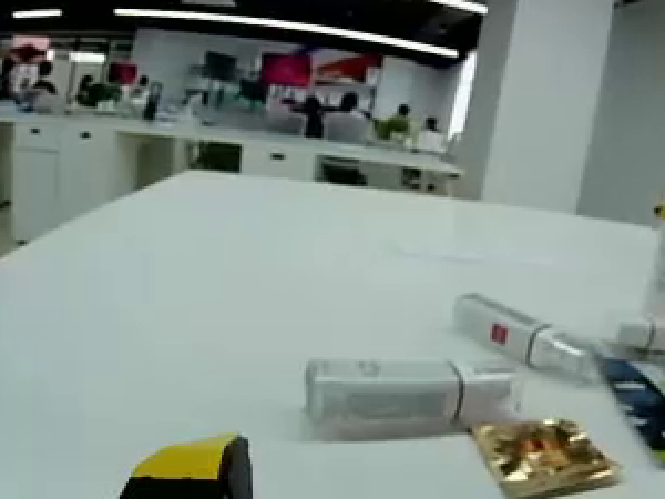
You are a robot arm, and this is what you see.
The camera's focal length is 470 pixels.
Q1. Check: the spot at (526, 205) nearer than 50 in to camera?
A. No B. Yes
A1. A

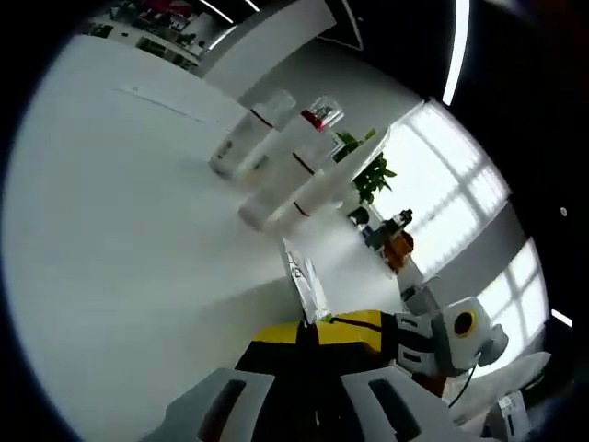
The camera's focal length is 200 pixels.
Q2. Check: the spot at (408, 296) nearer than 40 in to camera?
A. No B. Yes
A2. A

